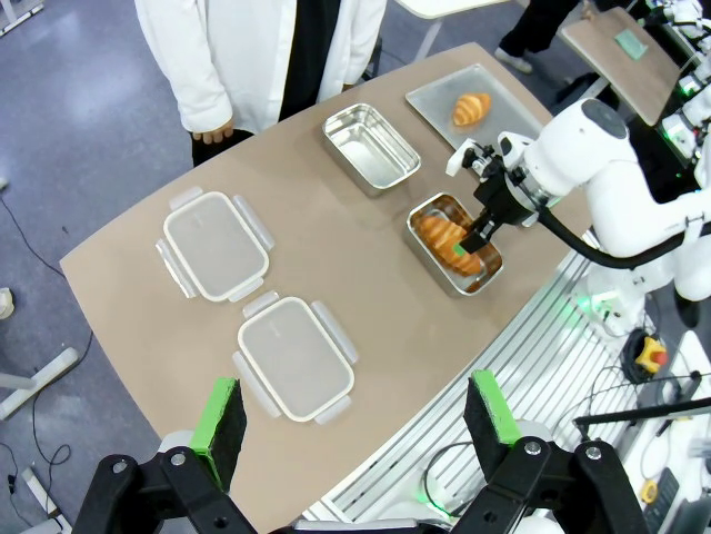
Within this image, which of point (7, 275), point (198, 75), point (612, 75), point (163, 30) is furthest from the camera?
point (612, 75)

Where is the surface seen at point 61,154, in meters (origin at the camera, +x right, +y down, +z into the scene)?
(-1.431, -0.579, 1.535)

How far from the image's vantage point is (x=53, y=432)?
121.7cm

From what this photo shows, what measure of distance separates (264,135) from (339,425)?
0.561 meters

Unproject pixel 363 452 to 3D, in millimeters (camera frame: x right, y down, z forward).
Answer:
(14, 290, 610)

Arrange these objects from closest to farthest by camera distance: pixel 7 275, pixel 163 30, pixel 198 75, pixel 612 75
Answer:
pixel 163 30, pixel 198 75, pixel 7 275, pixel 612 75

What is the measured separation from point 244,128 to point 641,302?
1088mm

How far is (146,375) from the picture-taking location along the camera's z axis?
22.65 inches

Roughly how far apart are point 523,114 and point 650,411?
786mm

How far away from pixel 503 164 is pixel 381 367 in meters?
0.379

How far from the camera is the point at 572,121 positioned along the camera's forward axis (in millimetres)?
426

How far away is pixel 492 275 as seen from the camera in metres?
0.719

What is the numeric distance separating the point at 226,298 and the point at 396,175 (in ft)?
1.345

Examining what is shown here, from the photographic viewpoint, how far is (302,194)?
73.6 centimetres

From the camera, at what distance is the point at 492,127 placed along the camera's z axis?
0.911 metres

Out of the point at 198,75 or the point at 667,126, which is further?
the point at 667,126

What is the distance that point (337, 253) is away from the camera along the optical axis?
0.713 metres

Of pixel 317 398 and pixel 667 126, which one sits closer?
pixel 317 398

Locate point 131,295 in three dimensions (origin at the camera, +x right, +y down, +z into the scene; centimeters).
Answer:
(-37.8, 3.8, 60.9)

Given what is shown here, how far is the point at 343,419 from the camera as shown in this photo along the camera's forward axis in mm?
622

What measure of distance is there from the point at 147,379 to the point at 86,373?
1.083m

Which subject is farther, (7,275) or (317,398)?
(7,275)

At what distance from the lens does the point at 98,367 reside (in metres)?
1.347
